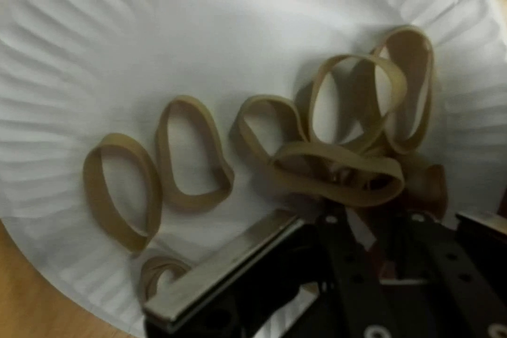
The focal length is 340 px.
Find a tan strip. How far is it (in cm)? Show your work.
Location: (118, 142)
Opposite edges: (109, 134), (138, 250)
Span in the image = √((138 - 109)² + (250 - 134)²) = 120 px
True span ≈ 5.6 cm
Depth = focal length · true span / span in the image = 340 · 5.6 / 120 = 15.9 cm
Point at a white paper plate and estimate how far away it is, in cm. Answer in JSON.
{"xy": [99, 57], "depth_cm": 14.0}
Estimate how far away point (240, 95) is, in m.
0.150
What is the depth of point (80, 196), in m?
0.157
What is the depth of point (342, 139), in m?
0.157
